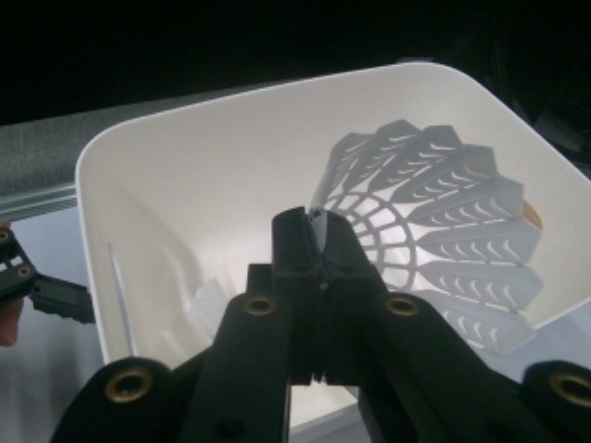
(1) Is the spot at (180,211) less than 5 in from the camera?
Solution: No
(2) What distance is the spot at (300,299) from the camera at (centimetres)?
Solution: ~8.1 cm
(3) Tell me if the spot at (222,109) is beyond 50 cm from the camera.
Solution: No
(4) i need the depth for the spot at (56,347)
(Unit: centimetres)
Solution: ~28.7 cm
